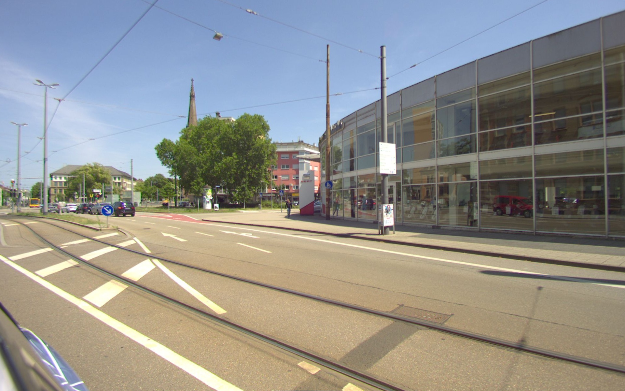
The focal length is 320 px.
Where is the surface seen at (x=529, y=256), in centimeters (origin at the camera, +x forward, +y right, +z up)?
(812, 555, -150)

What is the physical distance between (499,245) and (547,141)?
15.8 ft

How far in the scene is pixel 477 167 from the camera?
1494 centimetres

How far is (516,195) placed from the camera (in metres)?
30.1

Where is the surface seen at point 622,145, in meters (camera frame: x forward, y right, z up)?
(10.62, 10.30, 1.57)

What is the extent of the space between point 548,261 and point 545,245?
2.05m

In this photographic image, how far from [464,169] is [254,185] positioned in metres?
55.5

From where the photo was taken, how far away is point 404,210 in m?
17.4

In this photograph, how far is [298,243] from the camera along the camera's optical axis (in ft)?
37.1

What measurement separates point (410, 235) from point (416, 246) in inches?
90.9

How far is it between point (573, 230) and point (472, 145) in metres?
6.67

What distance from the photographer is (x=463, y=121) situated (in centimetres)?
1799

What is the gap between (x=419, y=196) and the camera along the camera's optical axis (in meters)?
24.8

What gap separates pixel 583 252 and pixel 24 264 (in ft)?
45.0

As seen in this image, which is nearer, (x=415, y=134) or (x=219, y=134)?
(x=415, y=134)

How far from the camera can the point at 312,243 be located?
11.2 meters

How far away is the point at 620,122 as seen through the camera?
36.5ft

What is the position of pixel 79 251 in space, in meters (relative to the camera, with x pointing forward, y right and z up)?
(9.64, -6.77, -1.66)

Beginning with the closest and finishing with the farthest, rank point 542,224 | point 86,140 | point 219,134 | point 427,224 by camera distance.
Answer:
point 542,224 → point 427,224 → point 86,140 → point 219,134

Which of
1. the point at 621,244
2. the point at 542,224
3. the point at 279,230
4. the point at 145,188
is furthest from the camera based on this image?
the point at 145,188

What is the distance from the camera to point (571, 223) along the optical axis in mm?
11500

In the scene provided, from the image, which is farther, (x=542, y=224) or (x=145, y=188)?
(x=145, y=188)

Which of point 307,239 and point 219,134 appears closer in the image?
point 307,239
